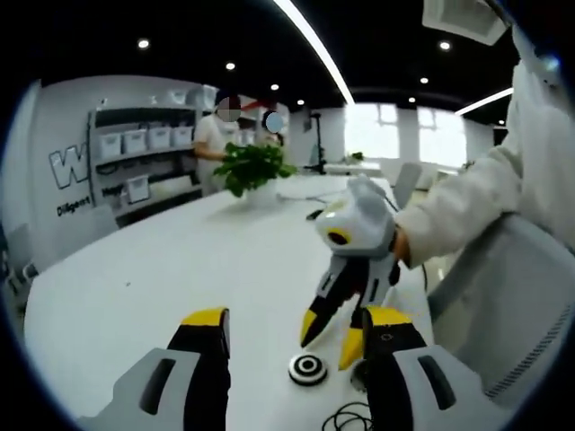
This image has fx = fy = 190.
Question: If I drew a straight line from point (186,168) to point (302,110), how long would it be? In m, please.
Answer: 3.60

Question: Which one is closer up, point (302,110) or point (332,280)?
Answer: point (332,280)

Question: Check whether point (302,156) lies at a greater depth than point (186,168). (Y/N)
Answer: Y

Question: From the camera's viewpoint, is point (149,272) closer in than point (361,145)? (Y/N)
Answer: Y

Question: From this vantage point, how far off is point (284,102)? In m, please.
Answer: 4.43

Question: What's the spatial distance between point (332,280) and point (149,272)? In m, please.
Answer: 0.43

Question: Could you work out the distance between point (361,145) and point (302,156)? In m, please.
Answer: 1.66

